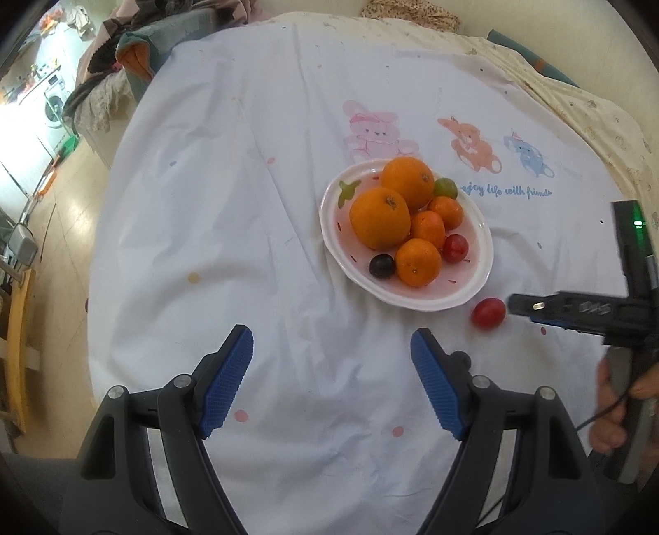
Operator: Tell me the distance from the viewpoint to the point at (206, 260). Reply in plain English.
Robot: The estimated depth of the point at (206, 260) from the camera is 20.9 centimeters.
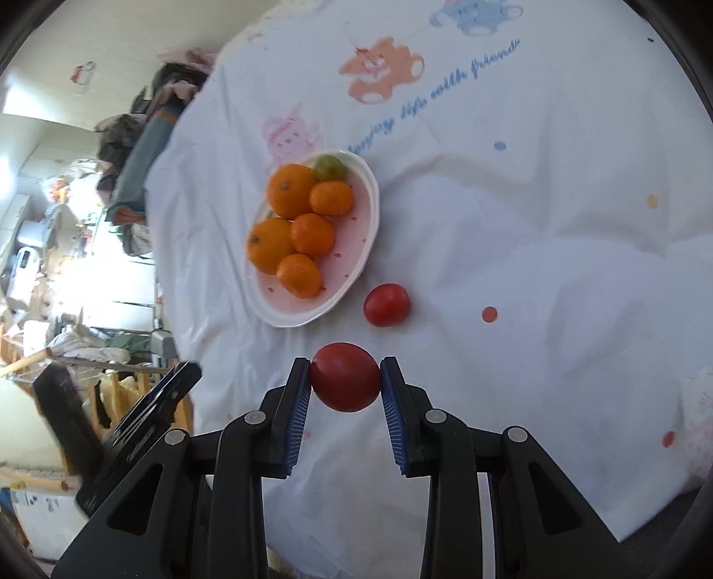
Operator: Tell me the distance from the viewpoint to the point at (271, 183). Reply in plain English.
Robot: The estimated depth of the point at (271, 183) from the camera is 27.5 centimeters.
